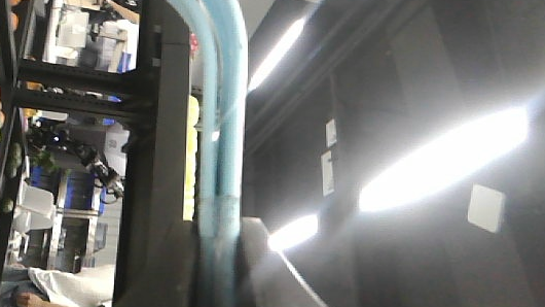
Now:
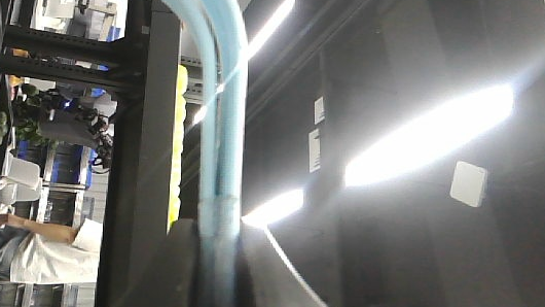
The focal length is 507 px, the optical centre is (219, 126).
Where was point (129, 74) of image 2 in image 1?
[140, 105]
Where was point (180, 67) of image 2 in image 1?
[191, 97]
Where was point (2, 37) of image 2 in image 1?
[16, 72]
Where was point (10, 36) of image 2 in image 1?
[24, 70]
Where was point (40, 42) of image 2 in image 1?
[53, 75]
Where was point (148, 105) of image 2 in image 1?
[160, 137]
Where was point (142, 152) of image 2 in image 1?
[155, 185]
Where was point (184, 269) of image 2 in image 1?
on the gripper
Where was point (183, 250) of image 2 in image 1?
on the gripper
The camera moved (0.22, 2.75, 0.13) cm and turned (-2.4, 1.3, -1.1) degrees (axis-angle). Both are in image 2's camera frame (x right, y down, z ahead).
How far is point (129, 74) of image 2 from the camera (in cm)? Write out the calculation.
Match in image 1: (140, 105)
Lens distortion: small
With the camera's turn undone = (140, 105) rotated by (2.4, -1.3, 1.1) degrees = (129, 82)
Shift in y = 82 - 74 = 8 px, too small to triangulate
Depth by eye: about 195.7 cm
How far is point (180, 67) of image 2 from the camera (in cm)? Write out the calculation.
Match in image 1: (191, 97)
Lens distortion: small
With the camera's turn undone = (191, 97) rotated by (2.4, -1.3, 1.1) degrees = (180, 75)
Shift in y = 75 - 67 = 8 px, too small to triangulate
Depth by eye: about 167.1 cm
